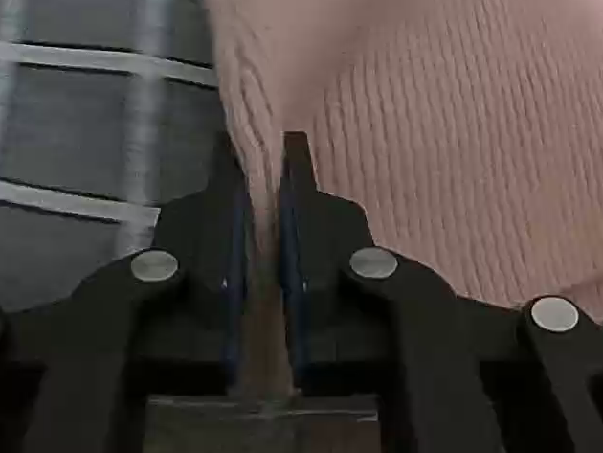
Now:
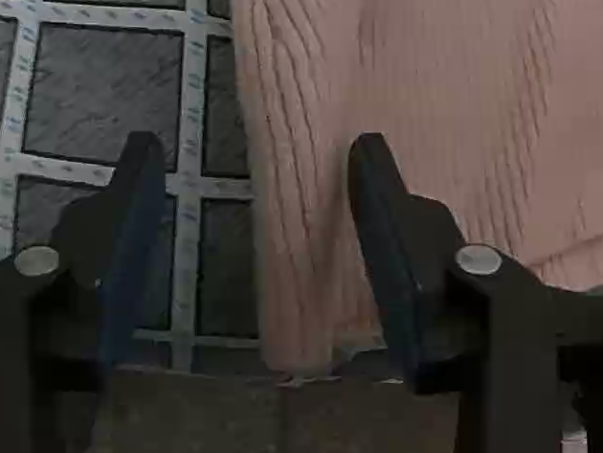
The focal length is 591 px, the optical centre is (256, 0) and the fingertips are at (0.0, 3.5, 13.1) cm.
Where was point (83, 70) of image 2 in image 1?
[49, 105]
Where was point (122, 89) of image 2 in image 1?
[82, 123]
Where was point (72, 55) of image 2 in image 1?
[39, 91]
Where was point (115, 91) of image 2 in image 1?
[76, 125]
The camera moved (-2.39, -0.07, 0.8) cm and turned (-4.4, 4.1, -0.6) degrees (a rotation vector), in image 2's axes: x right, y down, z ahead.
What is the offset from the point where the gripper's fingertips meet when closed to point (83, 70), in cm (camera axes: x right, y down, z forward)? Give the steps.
Same point in image 1: (49, 105)
Lens distortion: too large to triangulate
Depth by eye ≈ 13.7 cm
Right of the camera ≈ -4.2 cm
Down from the camera ≈ 1.7 cm
Offset = (right, down, depth) − fingertips = (-4.2, 1.7, 13.7) − (0.0, 3.5, 13.1) = (-4.2, -1.8, 0.6) cm
If I closed now, would that point be between the fingertips? maybe
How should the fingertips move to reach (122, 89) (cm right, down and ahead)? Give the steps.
Same point in image 1: (82, 123)
Lens distortion: small
With the camera's turn undone = (82, 123) rotated by (4.4, -4.1, 0.6) degrees = (36, 77)
Disparity in x = 36 − 122 = -86 px
Pixels from centre = 36 − 256 = -220 px
Depth = (focal length × move right − pixels from centre × move ahead) ÷ disparity = (591 × (-2.39) − (-220) × 0.8) ÷ (-86) = (-1412.49 − (-176)) ÷ (-86) = -1236.49 ÷ (-86) = 14.4 cm
Right of the camera = (x − centre x) × depth ÷ focal length = (122 − 256) × 14.4 ÷ 591 = -3.3 cm
Down from the camera = (y − centre y) × depth ÷ focal length = (89 − 0) × 14.4 ÷ 591 = 2.2 cm
Offset = (right, down, depth) − fingertips = (-3.3, 2.2, 14.4) − (0.0, 3.5, 13.1) = (-3.3, -1.3, 1.3) cm
If I closed now, would that point be between the fingertips? no
